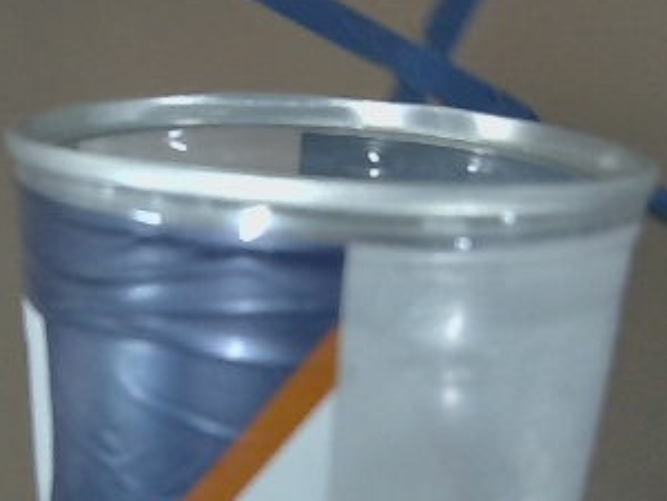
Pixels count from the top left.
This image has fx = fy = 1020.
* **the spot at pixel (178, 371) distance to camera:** 0.11 meters.
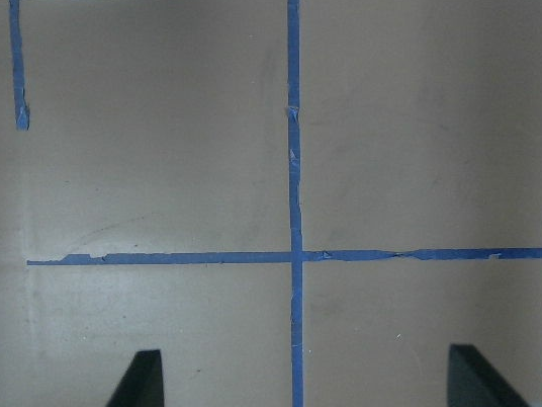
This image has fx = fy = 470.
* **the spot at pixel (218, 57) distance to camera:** 0.40 meters.
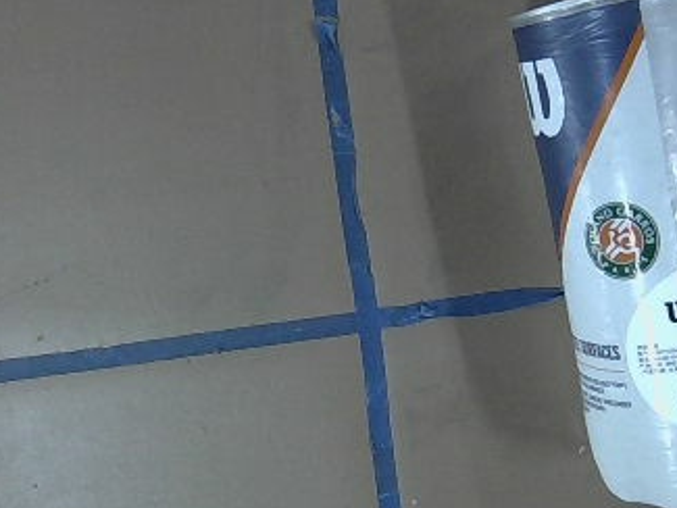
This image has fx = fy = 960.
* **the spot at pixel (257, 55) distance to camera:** 0.42 meters.
